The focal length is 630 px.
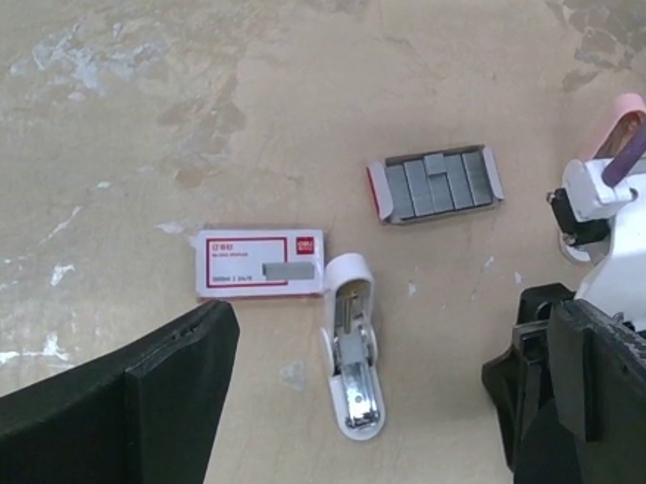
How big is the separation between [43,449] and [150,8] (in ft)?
1.169

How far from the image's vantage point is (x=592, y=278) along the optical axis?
0.240 meters

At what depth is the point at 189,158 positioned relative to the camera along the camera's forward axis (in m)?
0.378

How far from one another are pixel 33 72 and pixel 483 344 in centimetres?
30.1

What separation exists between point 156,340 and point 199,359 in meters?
0.012

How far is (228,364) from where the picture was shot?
0.150 meters

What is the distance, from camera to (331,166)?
38.9cm

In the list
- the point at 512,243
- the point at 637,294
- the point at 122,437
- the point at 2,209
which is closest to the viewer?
the point at 122,437

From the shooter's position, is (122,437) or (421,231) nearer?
(122,437)

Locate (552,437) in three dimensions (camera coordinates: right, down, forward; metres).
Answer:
(0.068, 0.058, 0.182)

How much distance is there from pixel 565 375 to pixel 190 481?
8.0cm

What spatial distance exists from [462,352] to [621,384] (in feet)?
0.948

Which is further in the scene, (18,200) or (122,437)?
(18,200)

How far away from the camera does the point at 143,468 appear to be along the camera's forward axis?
10.6 cm

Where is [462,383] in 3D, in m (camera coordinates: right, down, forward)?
(0.085, 0.085, 0.379)

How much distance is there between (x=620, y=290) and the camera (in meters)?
0.244

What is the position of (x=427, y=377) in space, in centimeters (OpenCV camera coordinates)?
(6.3, 8.0, 37.6)

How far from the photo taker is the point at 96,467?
0.092 meters

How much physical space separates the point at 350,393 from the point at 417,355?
4.8cm

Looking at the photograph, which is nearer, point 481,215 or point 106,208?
point 106,208

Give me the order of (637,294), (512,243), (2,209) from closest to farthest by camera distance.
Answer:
1. (637,294)
2. (2,209)
3. (512,243)

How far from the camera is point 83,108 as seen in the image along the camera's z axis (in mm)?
375

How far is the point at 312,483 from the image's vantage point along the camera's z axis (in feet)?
1.176
